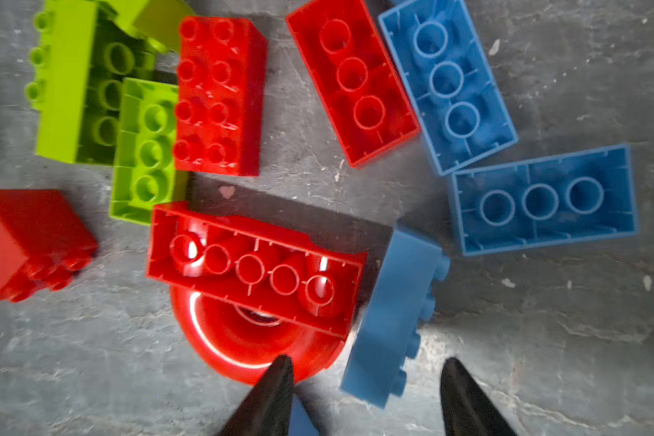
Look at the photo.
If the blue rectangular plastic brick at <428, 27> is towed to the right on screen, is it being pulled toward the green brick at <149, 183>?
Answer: No
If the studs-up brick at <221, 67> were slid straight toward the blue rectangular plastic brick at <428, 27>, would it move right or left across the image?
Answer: Right
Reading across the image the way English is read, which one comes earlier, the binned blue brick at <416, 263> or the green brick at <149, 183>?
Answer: The green brick
